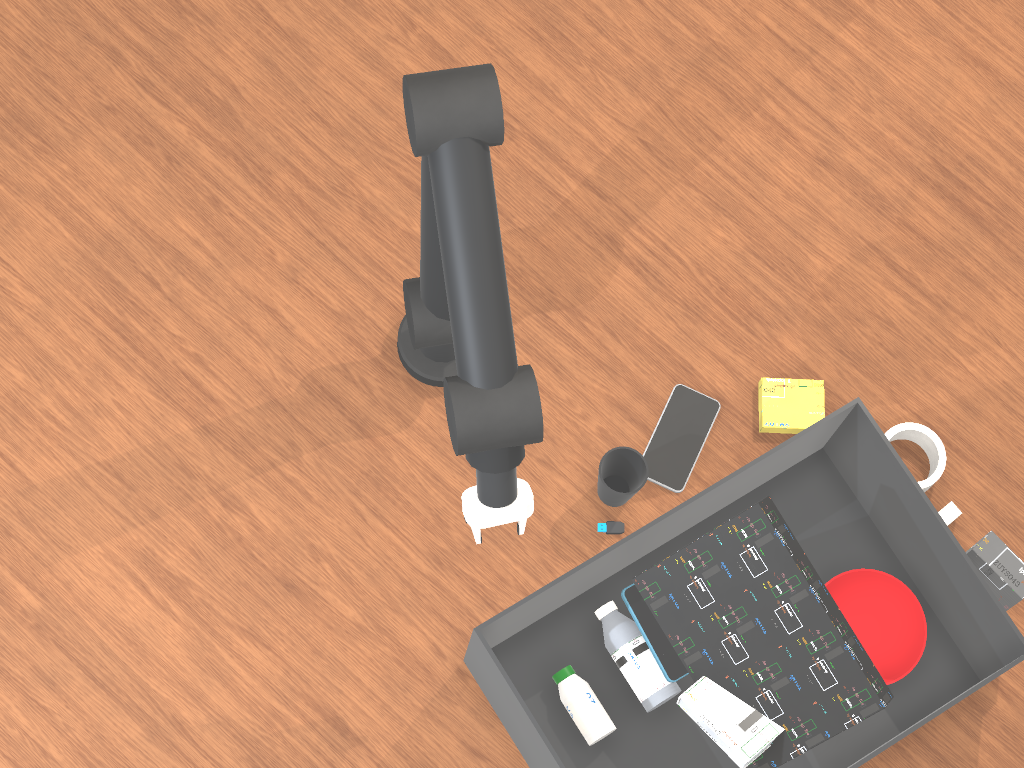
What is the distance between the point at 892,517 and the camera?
300.7cm

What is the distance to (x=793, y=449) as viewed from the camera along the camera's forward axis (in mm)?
2952

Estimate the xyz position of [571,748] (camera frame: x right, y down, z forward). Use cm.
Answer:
(8.0, 48.9, 295.4)

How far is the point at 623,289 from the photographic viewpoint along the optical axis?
3.16 meters

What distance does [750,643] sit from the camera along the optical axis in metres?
2.82

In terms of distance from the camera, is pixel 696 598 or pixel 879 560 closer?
pixel 696 598

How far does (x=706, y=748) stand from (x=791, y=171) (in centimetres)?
86.3

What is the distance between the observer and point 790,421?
121.78 inches

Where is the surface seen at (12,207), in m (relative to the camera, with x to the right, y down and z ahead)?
(-0.710, -0.251, 3.127)

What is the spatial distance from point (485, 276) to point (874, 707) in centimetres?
75.2

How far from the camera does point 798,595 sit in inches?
109.95

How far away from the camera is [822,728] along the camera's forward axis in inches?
110.32

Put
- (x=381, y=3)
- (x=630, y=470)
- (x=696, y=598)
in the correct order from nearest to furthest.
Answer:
1. (x=696, y=598)
2. (x=630, y=470)
3. (x=381, y=3)

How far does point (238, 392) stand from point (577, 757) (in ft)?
2.26

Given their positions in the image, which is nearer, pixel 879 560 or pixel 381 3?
pixel 879 560

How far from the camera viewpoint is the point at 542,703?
296.9 centimetres

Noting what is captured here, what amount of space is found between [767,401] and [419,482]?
0.50 m
